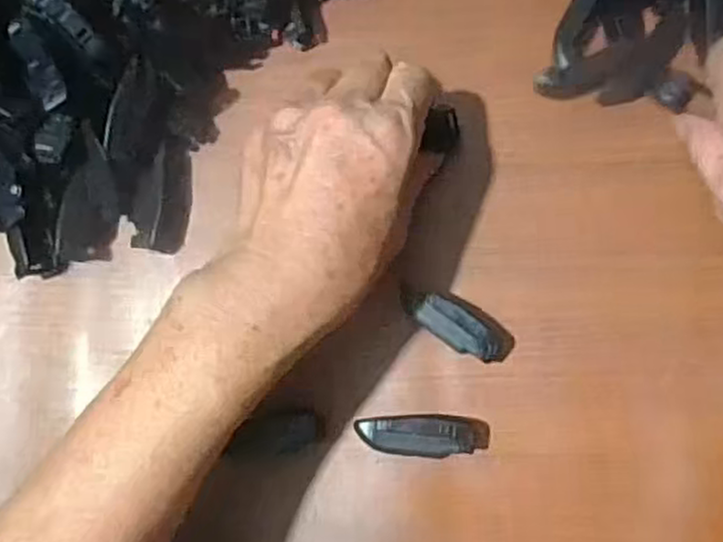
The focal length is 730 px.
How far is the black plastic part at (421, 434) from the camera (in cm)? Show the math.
Opposite edges: (356, 434), (490, 434)
Physical size: about 6.3 cm
Size in pixels = 490 - 356 = 134 px
Distance = focal length * physical size / size in pixels = 730 * 6.3 / 134 = 34.3 cm
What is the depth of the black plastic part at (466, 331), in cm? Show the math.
Opposite edges: (409, 293), (505, 360)
Physical size: about 5.5 cm
Size in pixels = sqrt((505 - 409)^2 + (360 - 293)^2) = 117 px
Distance = focal length * physical size / size in pixels = 730 * 5.5 / 117 = 34.3 cm
